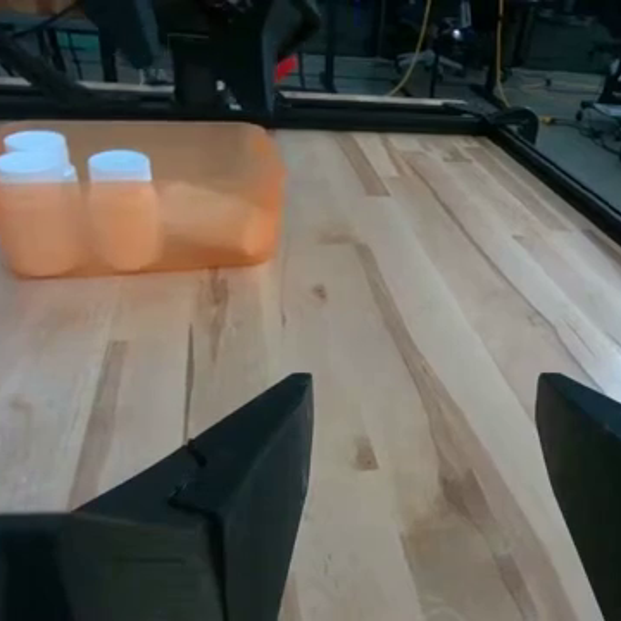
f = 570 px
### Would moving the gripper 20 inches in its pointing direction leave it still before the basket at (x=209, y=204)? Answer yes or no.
no

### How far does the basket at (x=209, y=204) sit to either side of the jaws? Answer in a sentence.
Laterally, the basket at (x=209, y=204) lies away from the gripper tips by 0.128 metres left.

